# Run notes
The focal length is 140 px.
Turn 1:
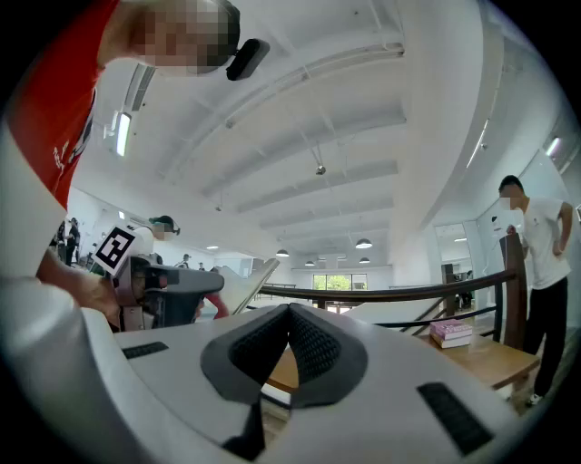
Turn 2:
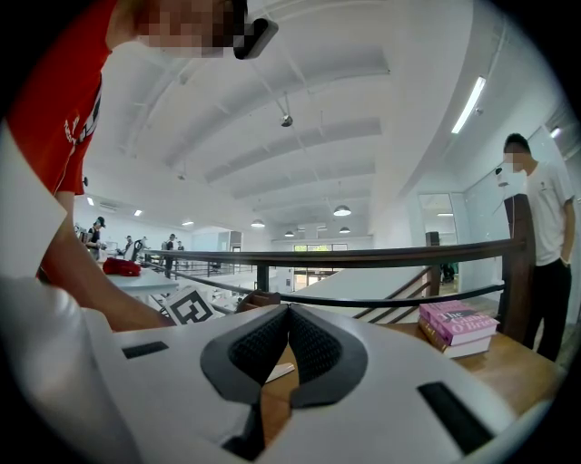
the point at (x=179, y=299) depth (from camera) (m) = 0.17
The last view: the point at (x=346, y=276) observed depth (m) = 1.94
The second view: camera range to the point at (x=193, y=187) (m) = 4.02
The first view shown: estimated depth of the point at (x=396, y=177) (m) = 3.10
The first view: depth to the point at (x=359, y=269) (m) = 6.03
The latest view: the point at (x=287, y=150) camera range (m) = 3.20
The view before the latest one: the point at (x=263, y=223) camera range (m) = 5.64
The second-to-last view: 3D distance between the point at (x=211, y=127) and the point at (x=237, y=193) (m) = 2.32
